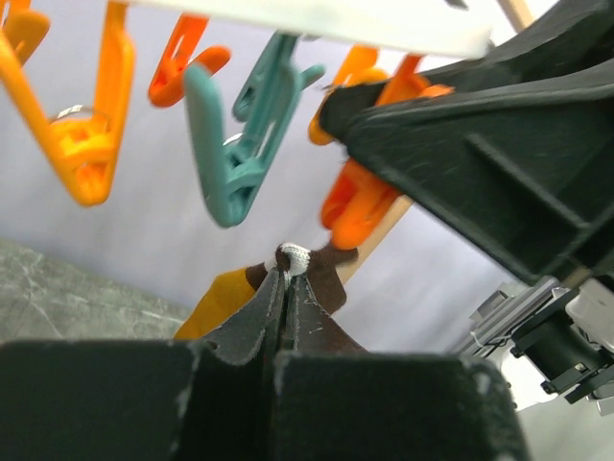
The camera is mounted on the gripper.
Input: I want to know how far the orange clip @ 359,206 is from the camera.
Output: About 11.7 cm.
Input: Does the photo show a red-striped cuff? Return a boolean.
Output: False
